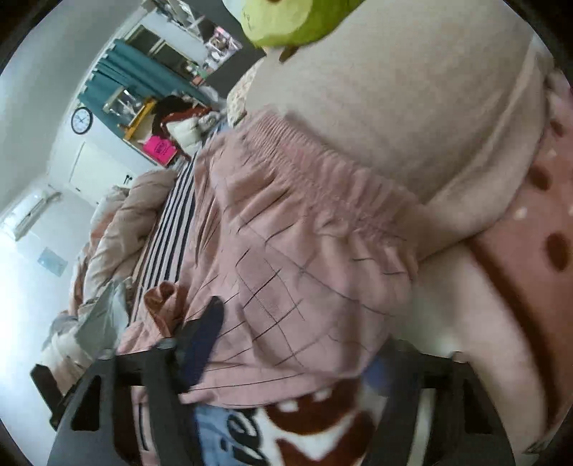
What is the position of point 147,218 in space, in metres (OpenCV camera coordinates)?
(-0.622, -0.117, 0.881)

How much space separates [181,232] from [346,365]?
0.511 meters

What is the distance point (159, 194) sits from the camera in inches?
37.28

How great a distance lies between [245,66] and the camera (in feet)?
3.300

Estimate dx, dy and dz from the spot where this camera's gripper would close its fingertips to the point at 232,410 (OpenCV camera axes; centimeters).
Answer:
(-4.1, 10.0, 1.0)

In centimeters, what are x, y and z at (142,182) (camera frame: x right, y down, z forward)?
(-69.4, -30.6, 90.9)

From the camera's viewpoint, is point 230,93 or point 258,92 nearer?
point 258,92

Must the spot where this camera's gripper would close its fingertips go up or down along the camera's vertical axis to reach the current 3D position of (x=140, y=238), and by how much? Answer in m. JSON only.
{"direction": "up", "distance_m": 0.058}

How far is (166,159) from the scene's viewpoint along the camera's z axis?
7.867ft

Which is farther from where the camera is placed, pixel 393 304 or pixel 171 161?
pixel 171 161

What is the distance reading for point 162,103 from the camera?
154.7 centimetres

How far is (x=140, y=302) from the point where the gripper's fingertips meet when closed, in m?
0.558

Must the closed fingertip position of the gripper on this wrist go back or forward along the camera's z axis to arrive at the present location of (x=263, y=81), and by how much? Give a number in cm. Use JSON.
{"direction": "forward", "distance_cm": 23.8}

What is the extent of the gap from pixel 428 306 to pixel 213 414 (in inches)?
7.61

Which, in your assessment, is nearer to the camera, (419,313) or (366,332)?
(366,332)

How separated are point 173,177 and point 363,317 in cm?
121.8

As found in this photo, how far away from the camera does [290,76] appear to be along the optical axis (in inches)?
9.23

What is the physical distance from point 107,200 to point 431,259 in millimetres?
1215

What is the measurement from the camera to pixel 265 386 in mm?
122

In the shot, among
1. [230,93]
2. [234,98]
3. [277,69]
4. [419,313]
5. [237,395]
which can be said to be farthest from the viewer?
[230,93]

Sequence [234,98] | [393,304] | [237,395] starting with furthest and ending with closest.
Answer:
[234,98], [237,395], [393,304]

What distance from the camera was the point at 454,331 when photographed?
81 mm

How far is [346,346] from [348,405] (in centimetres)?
4.4

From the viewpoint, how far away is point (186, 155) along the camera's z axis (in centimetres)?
184.2

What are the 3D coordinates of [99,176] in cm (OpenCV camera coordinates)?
(-280.4, -103.0, 239.3)

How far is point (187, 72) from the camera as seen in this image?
1.977 meters

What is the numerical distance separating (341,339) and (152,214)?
1.061 metres
